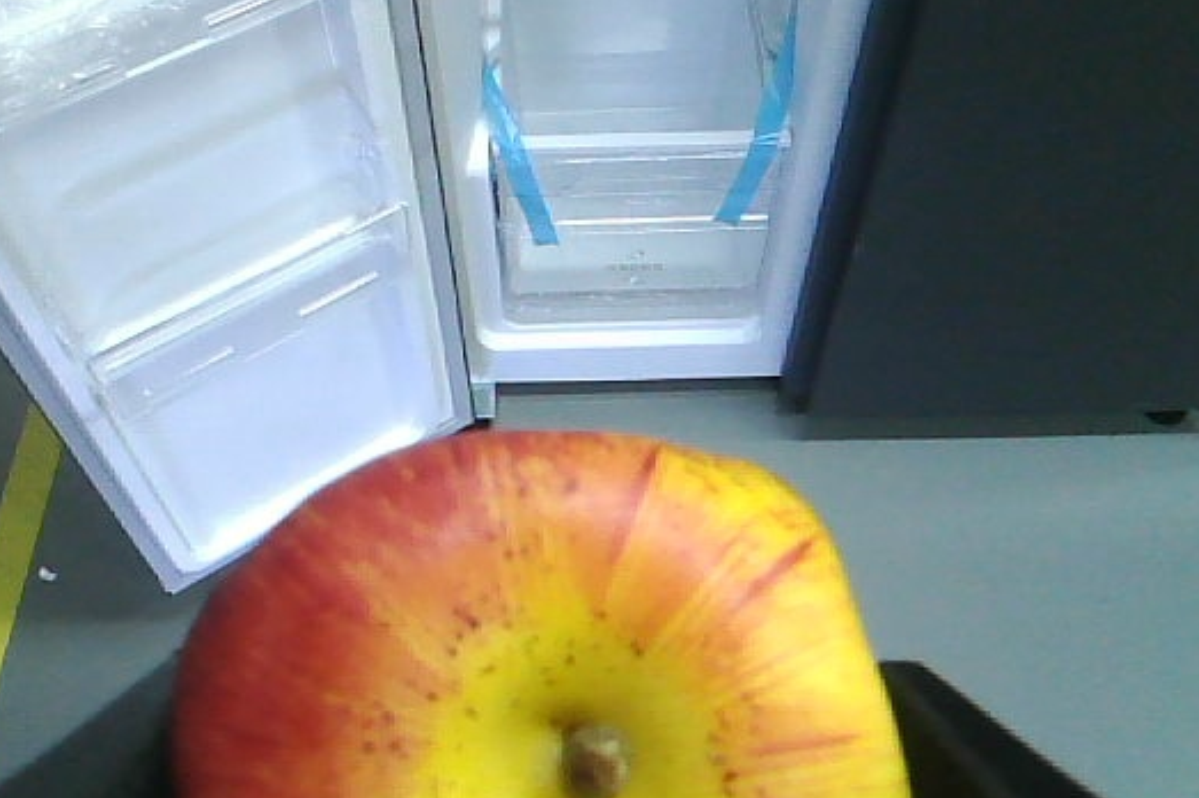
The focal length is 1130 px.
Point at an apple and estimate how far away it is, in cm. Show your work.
Pixel: (539, 760)
Edges: (175, 736), (895, 736)
Size in pixels = 895 - 175 = 720 px
True size: about 6.2 cm
Depth = focal length * true size / size in pixels = 1130 * 6.2 / 720 = 9.7 cm
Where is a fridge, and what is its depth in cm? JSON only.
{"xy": [264, 198], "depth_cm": 88.6}
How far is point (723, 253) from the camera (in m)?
1.228
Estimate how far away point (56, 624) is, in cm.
120.9
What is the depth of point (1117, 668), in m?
1.154
